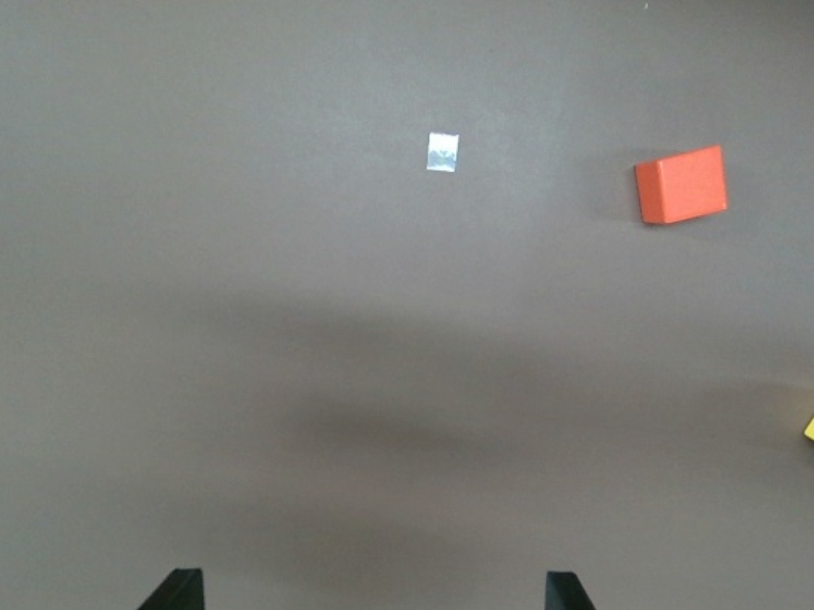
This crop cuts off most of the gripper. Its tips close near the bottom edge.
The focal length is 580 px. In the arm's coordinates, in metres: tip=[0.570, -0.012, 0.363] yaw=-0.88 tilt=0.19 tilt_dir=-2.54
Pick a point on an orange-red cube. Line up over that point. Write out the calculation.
Orange-red cube: at (683, 187)
Going straight down, the gripper lands at: (407, 322)
Error right in the picture ≈ 0.218 m
Error up in the picture ≈ 0.112 m
Picture right, in the arm's axes = (cos(yaw), sin(yaw)) = (cos(-0.88), sin(-0.88)) = (0.637, -0.771)
Picture up, in the arm's axes = (-sin(yaw), cos(yaw)) = (0.771, 0.637)
Move = error right × picture right + error up × picture up = 0.218 × (0.637, -0.771) + 0.112 × (0.771, 0.637) = (0.225, -0.097) m
Goal = tip + move = (0.570, -0.012) + (0.225, -0.097) = (0.795, -0.109) m
Distance to move = √(0.225² + (-0.097)²) = 0.245 m
Lined up before the move (within 0.02 m)? 0.245 ≥ 0.02, so no
